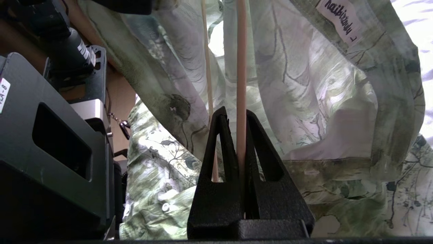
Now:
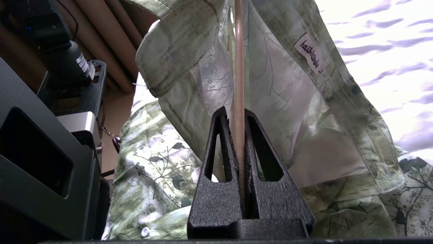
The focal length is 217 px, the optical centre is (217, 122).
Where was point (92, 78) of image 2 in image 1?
[94, 64]
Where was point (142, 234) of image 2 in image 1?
[163, 208]
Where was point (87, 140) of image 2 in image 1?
[98, 126]
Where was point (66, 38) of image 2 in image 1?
[64, 26]
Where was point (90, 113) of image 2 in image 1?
[97, 100]
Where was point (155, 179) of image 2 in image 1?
[170, 161]
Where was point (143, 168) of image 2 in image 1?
[156, 151]
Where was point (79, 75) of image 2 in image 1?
[81, 62]
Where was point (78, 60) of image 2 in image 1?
[79, 47]
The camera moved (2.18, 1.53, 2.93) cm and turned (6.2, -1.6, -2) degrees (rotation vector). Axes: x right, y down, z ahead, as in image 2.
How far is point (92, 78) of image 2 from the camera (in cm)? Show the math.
In image 1: (94, 64)
Lens distortion: small
With the camera's turn undone = (94, 64) rotated by (-6.2, 1.6, 2) degrees = (106, 85)
Parallax in x = 106 - 92 = 14 px
Pixels from centre = 106 - 217 = -111 px
Depth = (focal length * move right - pixels from centre * move ahead) / parallax = (217 * 2.18 - (-111) * 2.93) / 14 = (473.06 - (-325.23)) / 14 = 798.29 / 14 = 57.0 cm
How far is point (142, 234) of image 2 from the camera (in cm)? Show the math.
In image 1: (163, 208)
Lens distortion: small
With the camera's turn undone = (163, 208) rotated by (-6.2, 1.6, 2) degrees = (163, 234)
Parallax in x = 163 - 142 = 21 px
Pixels from centre = 163 - 217 = -54 px
Depth = (focal length * move right - pixels from centre * move ahead) / parallax = (217 * 2.18 - (-54) * 2.93) / 21 = (473.06 - (-158.22)) / 21 = 631.28 / 21 = 30.1 cm
